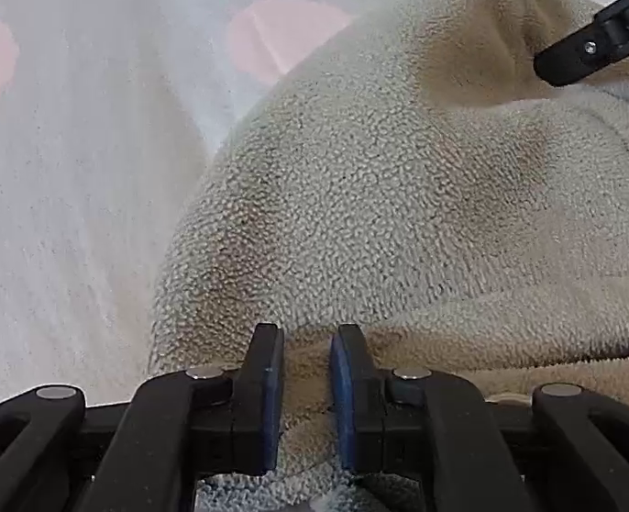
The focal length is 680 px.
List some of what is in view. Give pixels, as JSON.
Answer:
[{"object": "beige fleece hoodie", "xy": [491, 215]}]

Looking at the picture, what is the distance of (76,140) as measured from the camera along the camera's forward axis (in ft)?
0.644

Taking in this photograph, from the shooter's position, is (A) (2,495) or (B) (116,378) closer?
(A) (2,495)

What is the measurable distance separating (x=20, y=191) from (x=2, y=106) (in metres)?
0.039

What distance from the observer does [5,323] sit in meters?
0.153

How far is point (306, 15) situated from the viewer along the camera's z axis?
0.269 m

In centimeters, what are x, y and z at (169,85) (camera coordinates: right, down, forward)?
(-4.8, -5.6, 22.1)

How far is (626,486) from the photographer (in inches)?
2.74

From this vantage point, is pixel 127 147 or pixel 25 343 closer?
pixel 25 343

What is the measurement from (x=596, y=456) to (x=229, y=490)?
0.075 m

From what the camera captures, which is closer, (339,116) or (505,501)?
(505,501)

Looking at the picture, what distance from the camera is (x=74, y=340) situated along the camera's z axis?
154 mm

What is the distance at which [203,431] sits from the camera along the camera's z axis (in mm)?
90

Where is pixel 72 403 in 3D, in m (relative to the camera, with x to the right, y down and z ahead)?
(-0.032, 0.020, 0.089)

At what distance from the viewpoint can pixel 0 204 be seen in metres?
0.174

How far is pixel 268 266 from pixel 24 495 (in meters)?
0.081

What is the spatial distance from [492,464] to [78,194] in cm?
14.2

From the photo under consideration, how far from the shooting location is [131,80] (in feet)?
0.718
